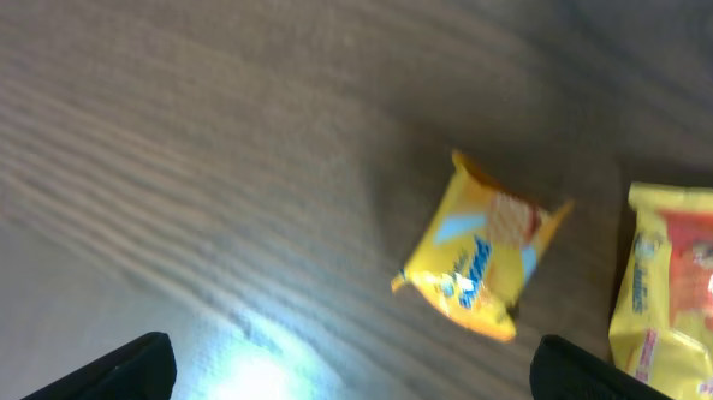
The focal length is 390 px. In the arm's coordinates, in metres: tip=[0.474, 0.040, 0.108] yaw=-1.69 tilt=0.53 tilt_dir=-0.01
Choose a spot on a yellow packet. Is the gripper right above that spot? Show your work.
Yellow packet: at (470, 264)
Spot straight below the gripper: (360, 294)
Gap right in the image ~ 0.051 m
Gap up in the image ~ 0.018 m
Image right, in the arm's axes = (cos(yaw), sin(yaw)) = (cos(-1.69), sin(-1.69)) = (-0.119, -0.993)
Image up, in the arm's axes = (-sin(yaw), cos(yaw)) = (0.993, -0.119)
Move = gap right * image right + gap up * image up = 0.051 * (-0.119, -0.993) + 0.018 * (0.993, -0.119) = (0.012, -0.053) m
Target = tip + move = (0.474, 0.040) + (0.012, -0.053) = (0.486, -0.013) m
Length of the move = sqrt(0.012**2 + (-0.053)**2) = 0.054 m
Lined up (within 0.02 m)? 0.054 >= 0.02, so no
